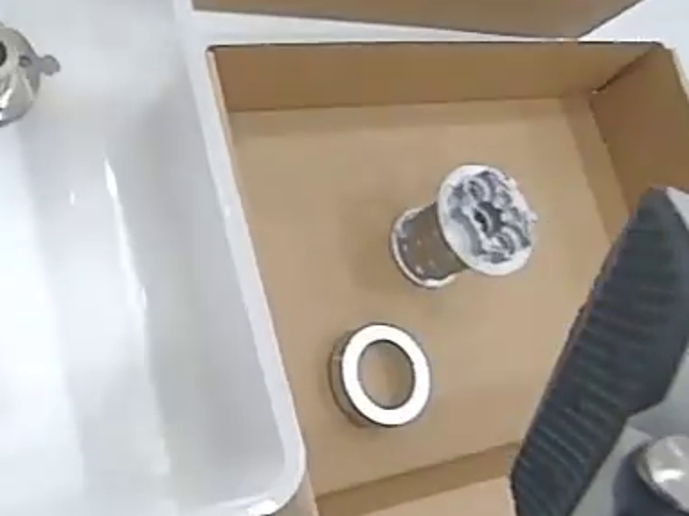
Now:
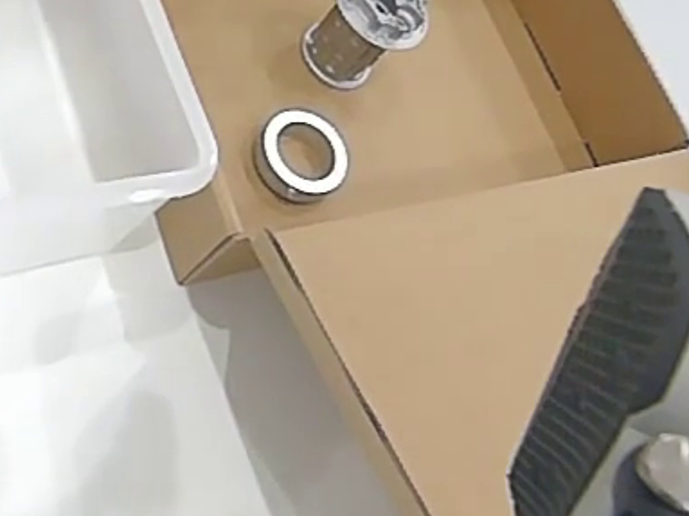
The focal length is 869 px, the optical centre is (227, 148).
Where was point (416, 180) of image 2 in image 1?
[496, 399]
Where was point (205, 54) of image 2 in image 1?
[288, 253]
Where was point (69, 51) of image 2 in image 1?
[146, 265]
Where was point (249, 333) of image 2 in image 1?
out of view
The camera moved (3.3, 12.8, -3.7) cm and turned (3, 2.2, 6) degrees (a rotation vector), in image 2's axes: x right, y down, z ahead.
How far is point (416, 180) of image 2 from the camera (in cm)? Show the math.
Match in image 1: (496, 399)
Lens distortion: small
With the camera's turn undone = (496, 399) rotated by (-3, -2.2, -6) degrees = (491, 418)
Disparity in y = 418 - 180 = 238 px
Pixels from centre = 418 - 148 = 270 px
Depth = (focal length * move down - pixels from centre * move ahead) / disparity = (869 * 12.8 - 270 * (-3.7)) / 238 = (11123.2 - (-999)) / 238 = 12122.2 / 238 = 50.9 cm
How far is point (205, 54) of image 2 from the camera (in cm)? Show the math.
Match in image 1: (288, 253)
Lens distortion: small
With the camera's turn undone = (288, 253) rotated by (-3, -2.2, -6) degrees = (268, 294)
Disparity in y = 294 - 54 = 240 px
Pixels from centre = 294 - 148 = 146 px
Depth = (focal length * move down - pixels from centre * move ahead) / disparity = (869 * 12.8 - 146 * (-3.7)) / 240 = (11123.2 - (-540.2)) / 240 = 11663.4 / 240 = 48.6 cm
